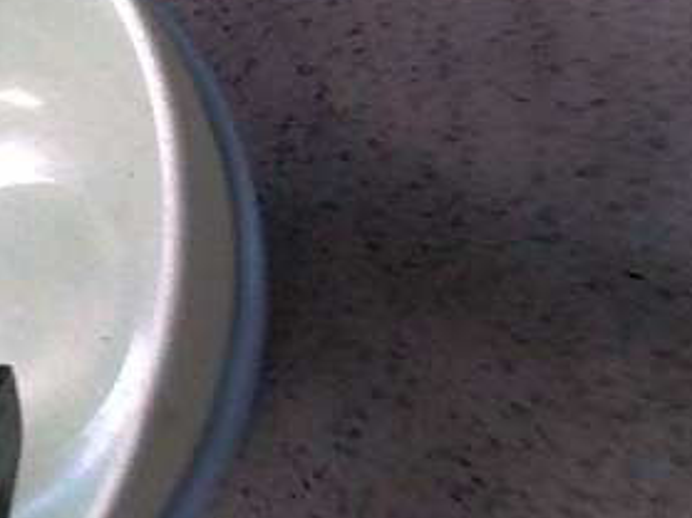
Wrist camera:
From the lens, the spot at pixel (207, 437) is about 0.142 m away.
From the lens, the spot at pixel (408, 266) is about 0.200 m away.
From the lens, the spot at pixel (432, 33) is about 0.208 m away.
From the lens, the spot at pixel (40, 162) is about 0.212 m away.
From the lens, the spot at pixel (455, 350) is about 0.195 m away.
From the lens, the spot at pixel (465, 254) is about 0.198 m away.
